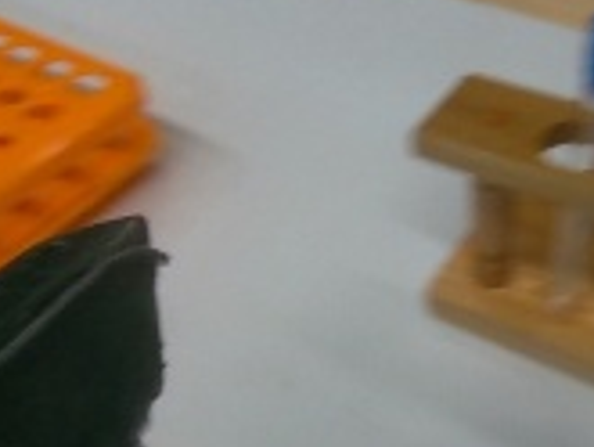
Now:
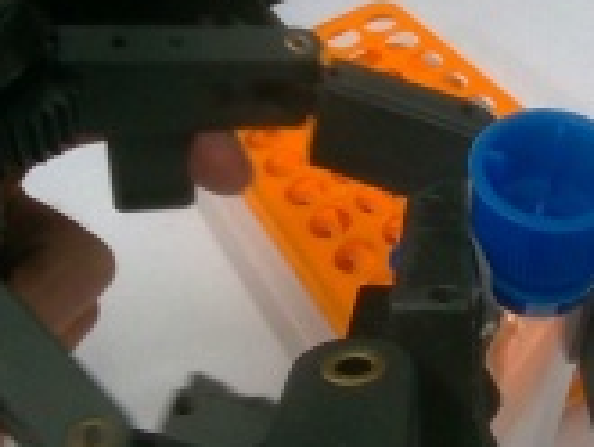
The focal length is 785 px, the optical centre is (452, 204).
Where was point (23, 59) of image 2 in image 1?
out of view
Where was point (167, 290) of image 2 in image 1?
out of view
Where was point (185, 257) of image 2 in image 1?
out of view
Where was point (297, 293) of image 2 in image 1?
out of view
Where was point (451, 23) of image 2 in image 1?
out of view
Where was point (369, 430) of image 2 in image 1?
on the gripper
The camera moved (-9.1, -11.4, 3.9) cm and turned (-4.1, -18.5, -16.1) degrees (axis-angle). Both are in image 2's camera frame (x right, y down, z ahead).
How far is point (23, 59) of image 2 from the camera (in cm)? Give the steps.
Match in image 1: out of view, so can't triangulate
Depth by eye ≈ 14.1 cm
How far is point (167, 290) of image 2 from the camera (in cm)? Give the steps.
Match in image 1: out of view, so can't triangulate
Depth by eye ≈ 36.8 cm
